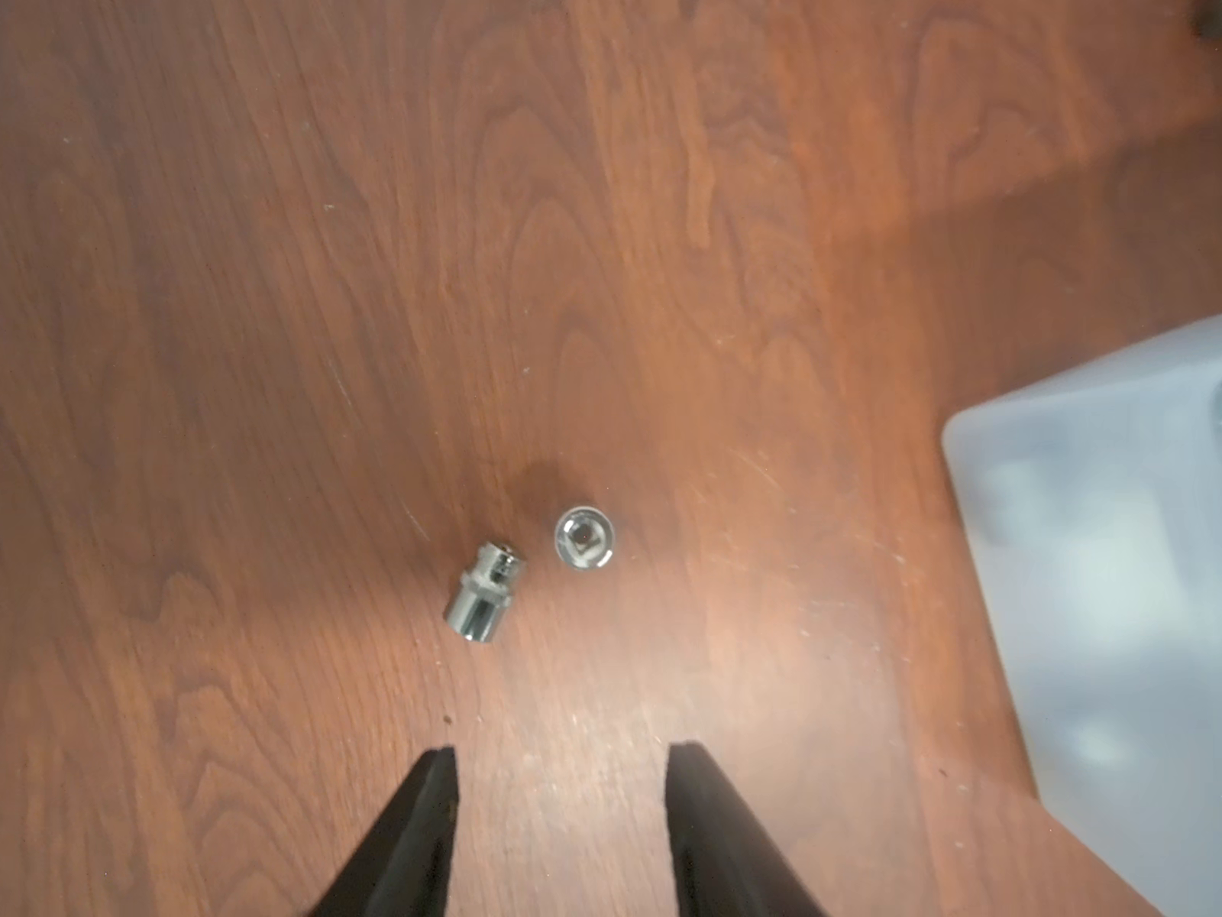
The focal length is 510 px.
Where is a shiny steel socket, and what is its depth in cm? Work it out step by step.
Pixel: (478, 606)
Edge pixels: (464, 637), (505, 547)
Span in pixels = √((505 − 464)² + (637 − 547)²) = 99 px
Actual span ≈ 2.7 cm
Depth = focal length × actual span ÷ span in pixels = 510 × 2.7 ÷ 99 = 13.9 cm
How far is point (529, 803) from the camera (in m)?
0.165
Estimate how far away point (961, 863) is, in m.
0.173
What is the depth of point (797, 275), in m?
0.162
